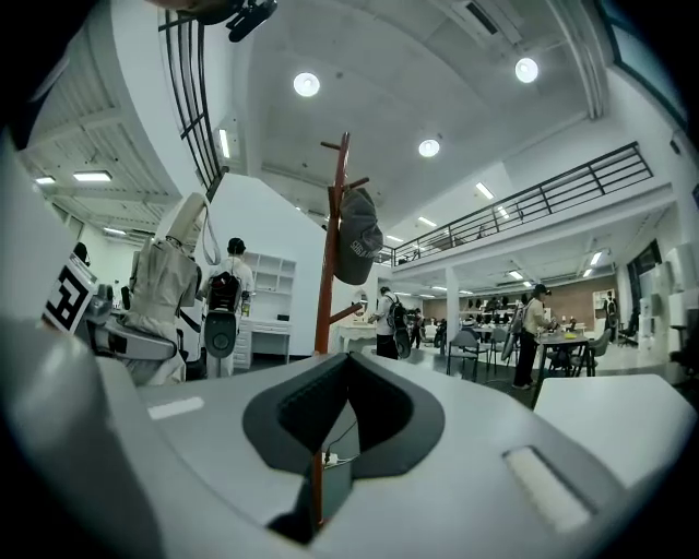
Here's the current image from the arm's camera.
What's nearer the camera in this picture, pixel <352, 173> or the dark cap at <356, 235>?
the dark cap at <356, 235>
